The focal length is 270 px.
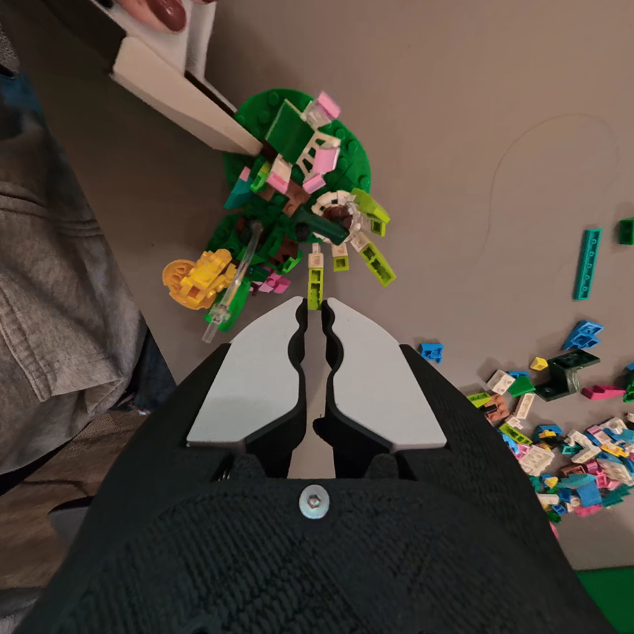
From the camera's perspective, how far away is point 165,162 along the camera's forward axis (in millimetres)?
167

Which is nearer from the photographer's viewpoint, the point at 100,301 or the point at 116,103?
the point at 116,103

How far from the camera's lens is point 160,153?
0.541 ft

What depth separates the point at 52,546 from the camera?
1231mm

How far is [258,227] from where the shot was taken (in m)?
0.13

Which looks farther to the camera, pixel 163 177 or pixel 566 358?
pixel 566 358

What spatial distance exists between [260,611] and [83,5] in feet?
0.52

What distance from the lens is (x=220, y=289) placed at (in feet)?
0.42

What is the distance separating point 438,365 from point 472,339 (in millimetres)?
31

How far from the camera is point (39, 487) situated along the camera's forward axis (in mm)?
1143

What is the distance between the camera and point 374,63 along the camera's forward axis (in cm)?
15.0

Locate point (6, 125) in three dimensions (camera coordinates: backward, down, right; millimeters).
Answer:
(-201, -144, -235)

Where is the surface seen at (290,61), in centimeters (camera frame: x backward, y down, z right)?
(-15.0, -14.4, -1.5)

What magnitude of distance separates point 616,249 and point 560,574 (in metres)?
0.23

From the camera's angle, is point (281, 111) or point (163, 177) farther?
point (163, 177)

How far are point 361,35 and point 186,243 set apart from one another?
159 mm

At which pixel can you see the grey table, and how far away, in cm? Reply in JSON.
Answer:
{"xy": [480, 103], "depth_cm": 15.5}

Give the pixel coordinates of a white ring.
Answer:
(337, 216)

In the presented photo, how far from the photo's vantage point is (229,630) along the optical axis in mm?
37
